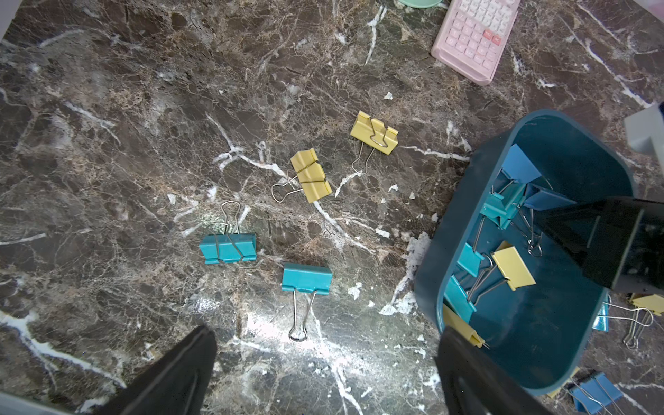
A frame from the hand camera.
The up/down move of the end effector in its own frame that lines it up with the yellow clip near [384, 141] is 38 mm up.
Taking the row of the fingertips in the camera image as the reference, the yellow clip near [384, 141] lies above it.
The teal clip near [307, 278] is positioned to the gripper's left.
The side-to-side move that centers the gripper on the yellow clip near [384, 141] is 59 mm right.
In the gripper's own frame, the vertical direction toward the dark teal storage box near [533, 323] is down.
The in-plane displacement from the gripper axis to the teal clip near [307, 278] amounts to 17 mm left and 83 mm down.
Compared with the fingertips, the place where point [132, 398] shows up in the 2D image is lower.
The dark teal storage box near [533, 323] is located 293 mm from the end effector's fingertips.
